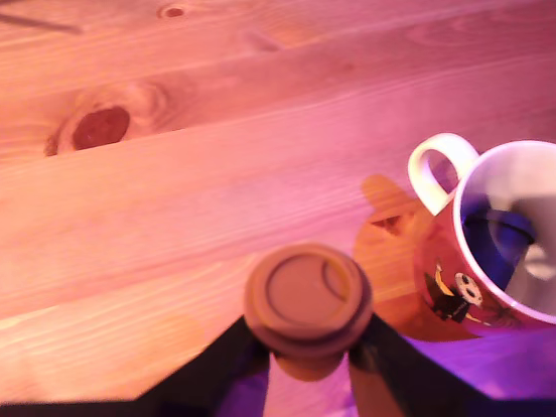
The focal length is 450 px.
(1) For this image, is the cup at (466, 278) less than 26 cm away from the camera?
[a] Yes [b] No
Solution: a
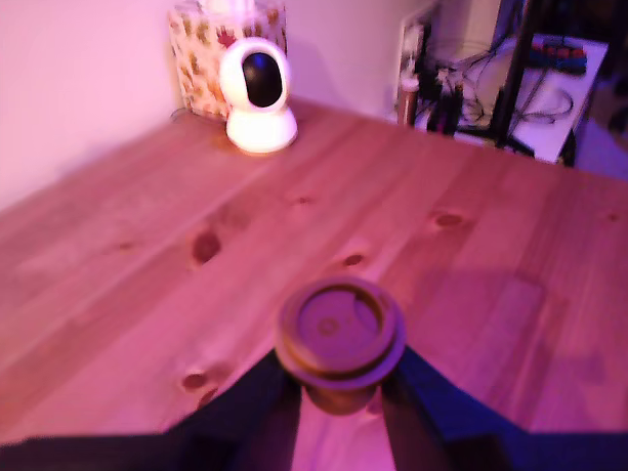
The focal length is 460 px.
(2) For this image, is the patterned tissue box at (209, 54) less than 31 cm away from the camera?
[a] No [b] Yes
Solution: a
